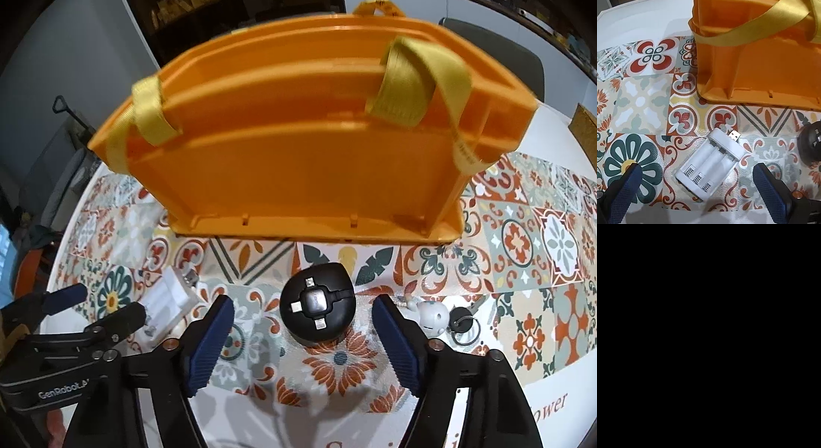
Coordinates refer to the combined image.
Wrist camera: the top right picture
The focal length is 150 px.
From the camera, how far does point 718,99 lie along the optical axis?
185mm

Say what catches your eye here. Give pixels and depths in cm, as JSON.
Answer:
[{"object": "patterned tile mat", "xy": [642, 103], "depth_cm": 19.9}, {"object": "white battery charger", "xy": [711, 165], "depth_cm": 15.9}]

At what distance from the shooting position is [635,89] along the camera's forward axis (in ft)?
0.686

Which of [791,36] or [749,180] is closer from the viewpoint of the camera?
[791,36]

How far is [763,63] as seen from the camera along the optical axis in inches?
5.35

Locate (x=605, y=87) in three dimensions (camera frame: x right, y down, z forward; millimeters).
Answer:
(-182, -48, 211)

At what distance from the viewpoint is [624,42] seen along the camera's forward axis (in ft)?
0.857

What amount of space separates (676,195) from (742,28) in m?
0.178

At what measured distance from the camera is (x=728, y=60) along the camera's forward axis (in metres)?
0.141

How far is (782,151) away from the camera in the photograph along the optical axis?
176 mm

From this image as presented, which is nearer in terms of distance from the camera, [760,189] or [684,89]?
[760,189]

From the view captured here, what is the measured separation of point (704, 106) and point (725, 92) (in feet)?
0.113

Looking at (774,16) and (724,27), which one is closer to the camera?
(774,16)

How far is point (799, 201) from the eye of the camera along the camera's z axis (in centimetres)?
6.2

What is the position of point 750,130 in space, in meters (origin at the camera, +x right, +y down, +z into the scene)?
(0.054, 0.023, 0.186)

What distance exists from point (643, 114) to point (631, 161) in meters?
0.068

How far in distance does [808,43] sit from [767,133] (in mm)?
127

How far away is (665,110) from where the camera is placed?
7.66 inches
